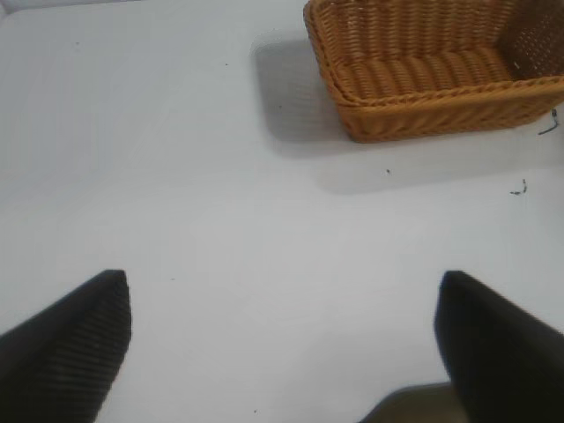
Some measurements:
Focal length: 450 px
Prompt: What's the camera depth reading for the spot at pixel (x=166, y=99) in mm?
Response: That's 490 mm.

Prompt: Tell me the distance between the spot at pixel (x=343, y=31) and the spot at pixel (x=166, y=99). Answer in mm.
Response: It's about 201 mm.

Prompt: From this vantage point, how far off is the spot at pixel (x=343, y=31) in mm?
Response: Roughly 485 mm.

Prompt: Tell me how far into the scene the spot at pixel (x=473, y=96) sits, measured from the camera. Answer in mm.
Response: Looks like 374 mm.

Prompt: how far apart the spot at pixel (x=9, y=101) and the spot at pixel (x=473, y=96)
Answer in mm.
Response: The distance is about 465 mm.

